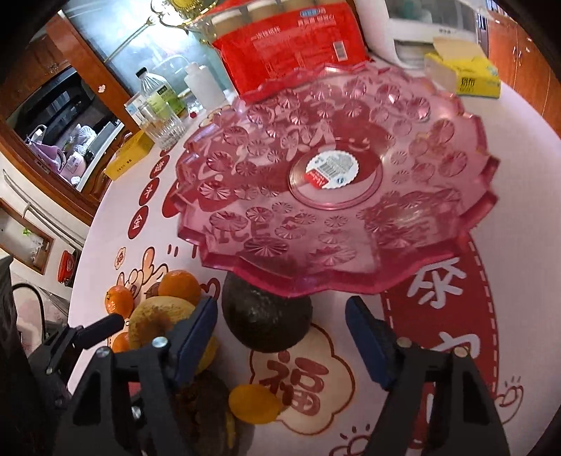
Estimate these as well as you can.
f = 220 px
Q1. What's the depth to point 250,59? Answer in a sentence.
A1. The distance from the camera to point 250,59 is 274 mm.

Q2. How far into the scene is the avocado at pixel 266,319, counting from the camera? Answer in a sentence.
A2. The distance from the camera to the avocado at pixel 266,319 is 113 mm.

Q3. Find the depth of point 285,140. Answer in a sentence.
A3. The estimated depth of point 285,140 from the camera is 239 mm.

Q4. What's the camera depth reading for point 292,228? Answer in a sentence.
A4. Looking through the camera, point 292,228 is about 164 mm away.

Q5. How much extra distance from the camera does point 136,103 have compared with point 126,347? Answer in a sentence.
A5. Subtracting the depth of point 126,347 from that of point 136,103 gives 270 mm.

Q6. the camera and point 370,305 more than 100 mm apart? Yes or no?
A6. yes

